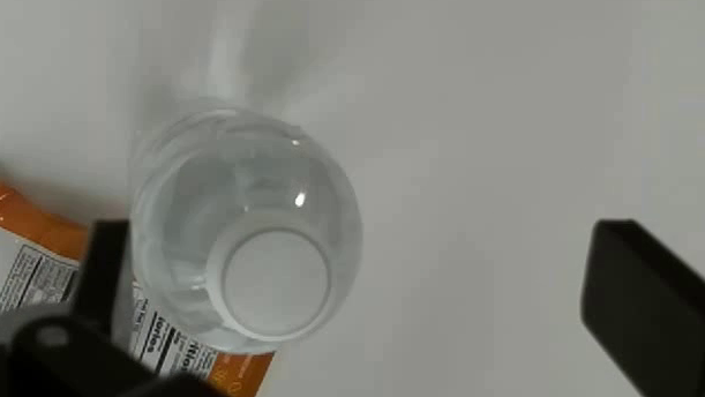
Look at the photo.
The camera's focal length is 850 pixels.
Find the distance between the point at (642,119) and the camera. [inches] 16.4 in
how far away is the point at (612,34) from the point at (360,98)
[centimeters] 11.9 cm
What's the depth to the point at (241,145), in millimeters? 214 mm
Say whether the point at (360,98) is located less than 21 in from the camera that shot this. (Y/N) Y
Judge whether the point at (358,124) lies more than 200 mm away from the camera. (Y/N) Y
